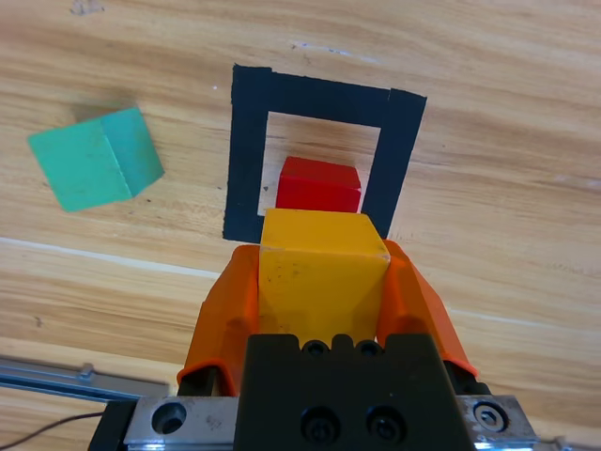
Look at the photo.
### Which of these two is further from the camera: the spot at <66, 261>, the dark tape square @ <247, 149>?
spot at <66, 261>

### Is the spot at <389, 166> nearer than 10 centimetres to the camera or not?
no

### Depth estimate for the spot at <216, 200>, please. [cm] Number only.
22.5

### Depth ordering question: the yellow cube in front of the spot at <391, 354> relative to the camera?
no

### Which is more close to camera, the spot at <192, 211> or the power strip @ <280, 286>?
no power strip in view

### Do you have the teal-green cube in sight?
yes

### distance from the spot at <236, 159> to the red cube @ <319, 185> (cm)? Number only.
6.3

